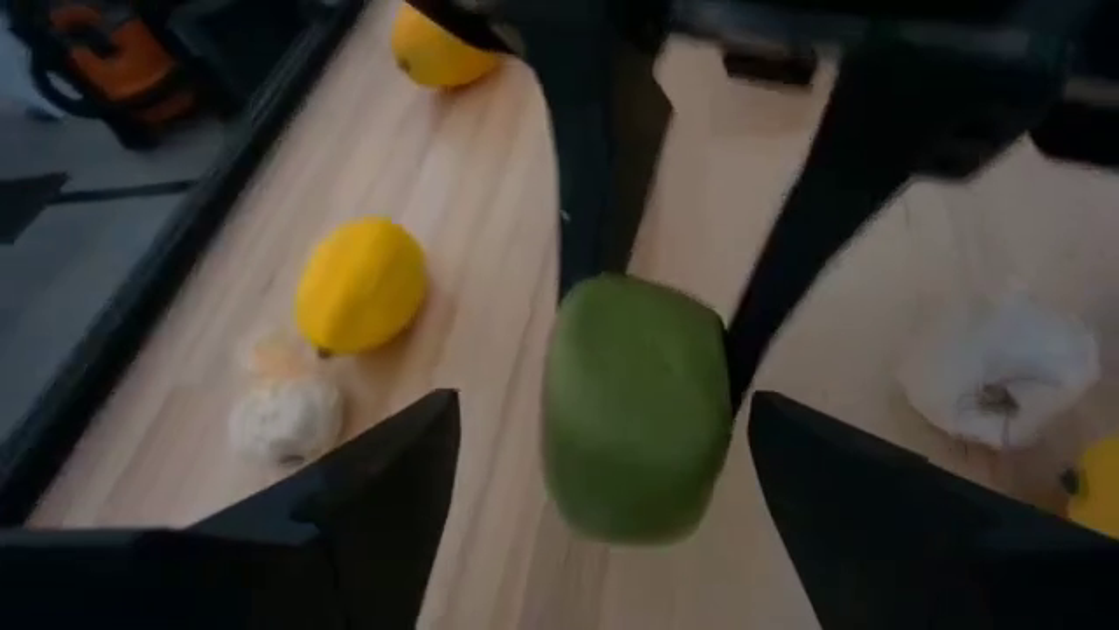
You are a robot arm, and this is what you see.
Is the yellow fruit located at (362, 286) nearer the camera than the garlic bulb located at (1000, 366), or is it the reverse?

The garlic bulb.

Does the garlic bulb located at (1000, 366) measure wider than 3 cm across? Answer yes or no.

Yes.

open gripper how much for the yellow fruit located at (362, 286)?

4.8 cm.

